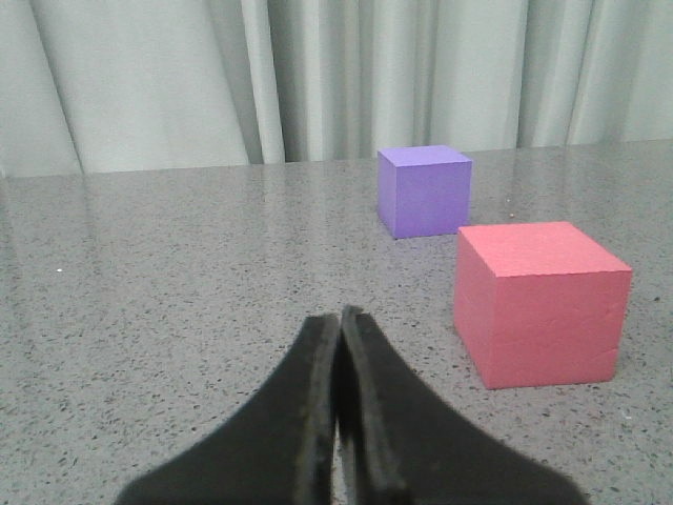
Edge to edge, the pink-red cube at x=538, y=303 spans eight centimetres.
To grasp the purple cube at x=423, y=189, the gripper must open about eight centimetres.
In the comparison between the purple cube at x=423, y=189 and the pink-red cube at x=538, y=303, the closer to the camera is the pink-red cube.
